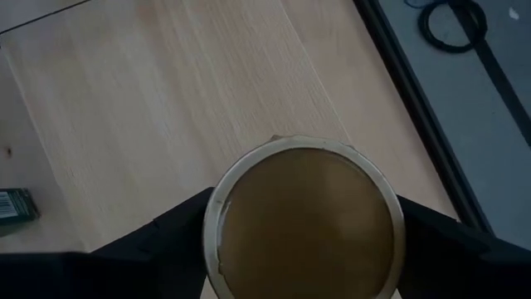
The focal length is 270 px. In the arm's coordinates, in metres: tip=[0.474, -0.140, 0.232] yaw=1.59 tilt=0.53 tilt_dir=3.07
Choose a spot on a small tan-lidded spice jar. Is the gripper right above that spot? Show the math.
Small tan-lidded spice jar: at (304, 218)
Spot straight below the gripper: (293, 196)
Gap right in the image ≈ -0.001 m
Gap up in the image ≈ -0.007 m
Image right, in the arm's axes = (cos(yaw), sin(yaw)) = (cos(1.59), sin(1.59)) = (-0.019, 1.000)
Image up, in the arm's axes = (-sin(yaw), cos(yaw)) = (-1.000, -0.019)
Move = gap right · image right + gap up · image up = -0.001 · (-0.019, 1.000) + (-0.007) · (-1.000, -0.019) = (0.007, -0.001) m
Goal = tip + move = (0.474, -0.140) + (0.007, -0.001) = (0.481, -0.141) m
Length of the move = √(0.007² + (-0.001)²) = 0.007 m
Lined up (within 0.02 m)? 0.007 < 0.02, so yes
